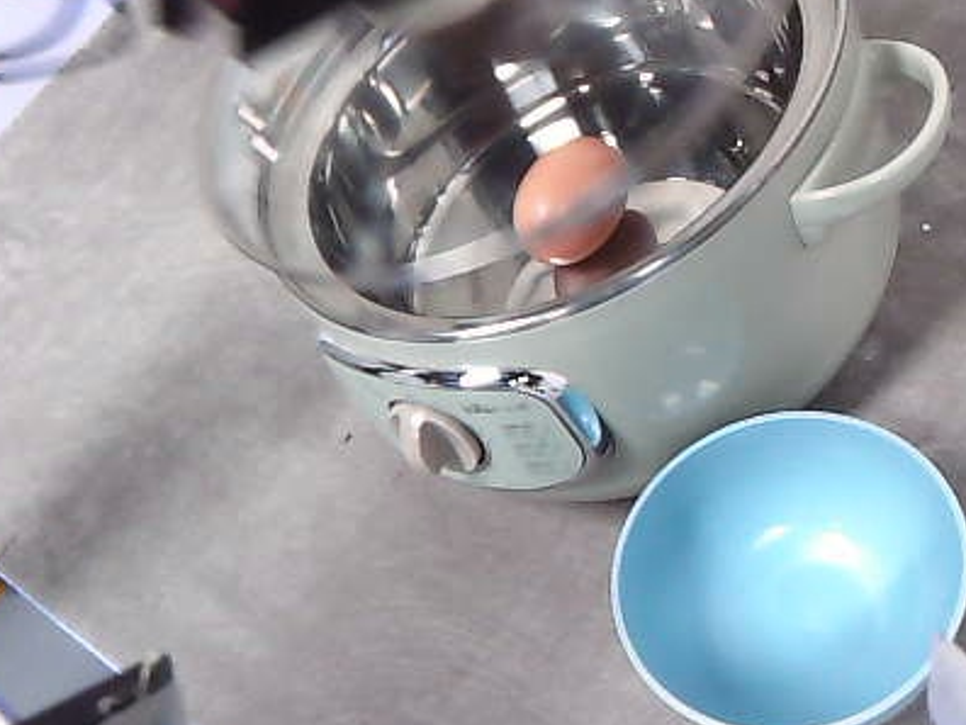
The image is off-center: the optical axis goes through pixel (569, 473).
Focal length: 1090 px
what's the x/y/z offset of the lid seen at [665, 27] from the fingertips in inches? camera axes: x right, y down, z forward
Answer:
(1.6, -8.3, 12.6)
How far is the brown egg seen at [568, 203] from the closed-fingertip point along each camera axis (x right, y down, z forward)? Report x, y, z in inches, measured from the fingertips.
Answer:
(0.0, -5.3, 12.2)
